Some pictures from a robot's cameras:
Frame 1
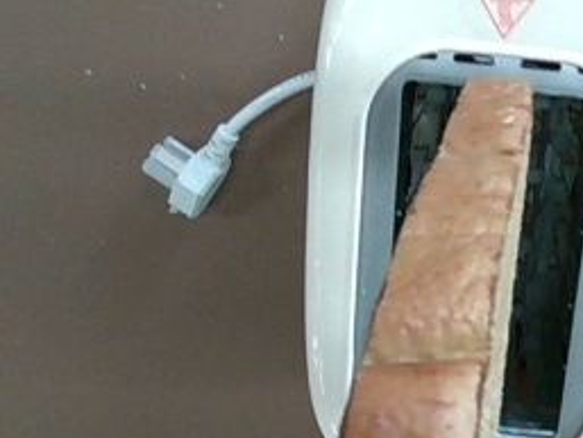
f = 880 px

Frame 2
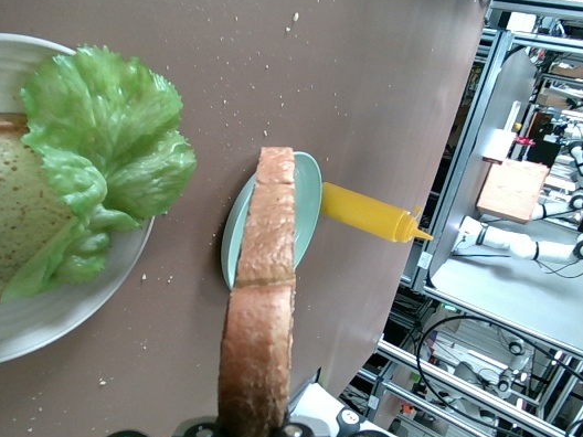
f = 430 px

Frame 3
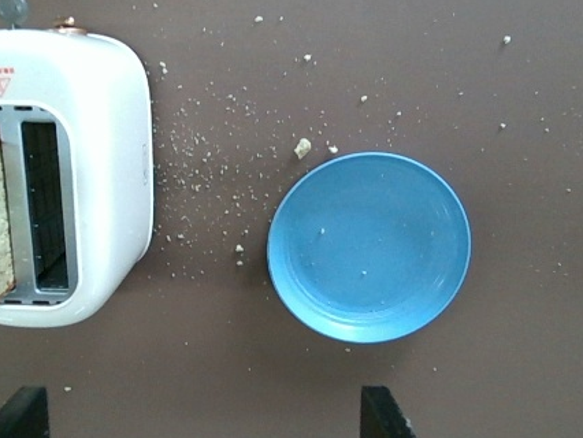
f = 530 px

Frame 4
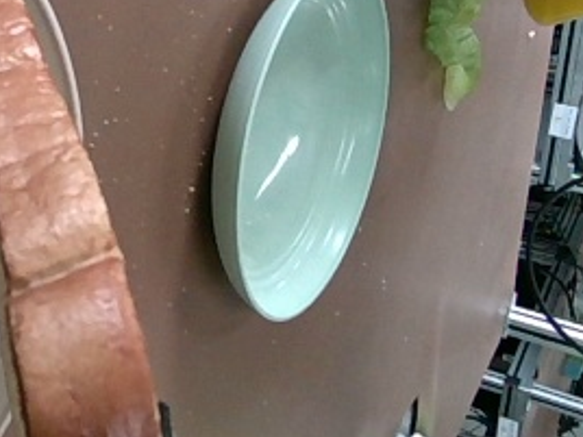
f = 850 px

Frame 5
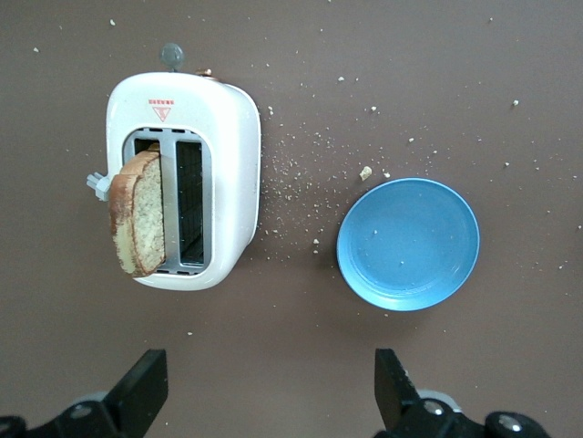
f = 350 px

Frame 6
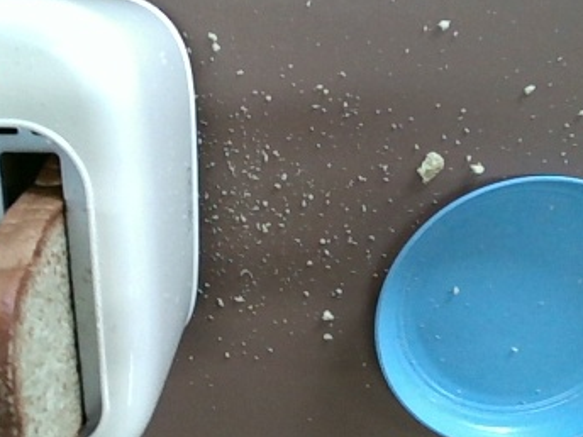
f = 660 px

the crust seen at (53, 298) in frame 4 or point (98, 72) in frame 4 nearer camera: The crust seen at (53, 298) in frame 4
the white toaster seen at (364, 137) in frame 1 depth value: 29.1cm
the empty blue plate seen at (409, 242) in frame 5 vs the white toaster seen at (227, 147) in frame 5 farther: The empty blue plate
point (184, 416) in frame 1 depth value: 52.6cm
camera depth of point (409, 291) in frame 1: 13.0cm
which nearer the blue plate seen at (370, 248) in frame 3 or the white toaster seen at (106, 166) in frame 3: The white toaster
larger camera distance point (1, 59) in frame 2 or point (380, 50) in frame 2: Point (380, 50) in frame 2
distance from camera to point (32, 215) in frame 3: 37.1cm
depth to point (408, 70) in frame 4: 69.8cm
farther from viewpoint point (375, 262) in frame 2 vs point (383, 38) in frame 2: Point (375, 262) in frame 2
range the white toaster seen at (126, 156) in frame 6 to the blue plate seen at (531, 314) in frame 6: 30.9cm
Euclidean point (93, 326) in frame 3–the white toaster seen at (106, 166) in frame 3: 26.3cm
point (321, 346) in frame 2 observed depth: 99.8cm
